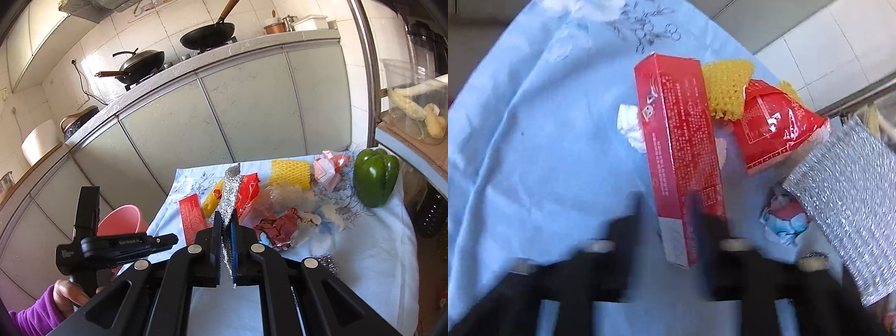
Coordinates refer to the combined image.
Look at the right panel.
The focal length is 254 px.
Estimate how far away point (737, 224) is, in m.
0.209
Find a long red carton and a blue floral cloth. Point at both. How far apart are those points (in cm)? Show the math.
Long red carton: pixel (682, 143), depth ≈ 14.6 cm
Blue floral cloth: pixel (513, 143), depth ≈ 12.5 cm
Offset across the image ≈ 9.6 cm
Depth offset = 14.6 - 12.5 = 2.1 cm
Distance = √(offset across the image² + depth offset²) = √(9.6² + 2.1²) = 9.8 cm
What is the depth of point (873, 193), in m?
0.124
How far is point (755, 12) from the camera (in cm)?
79.1
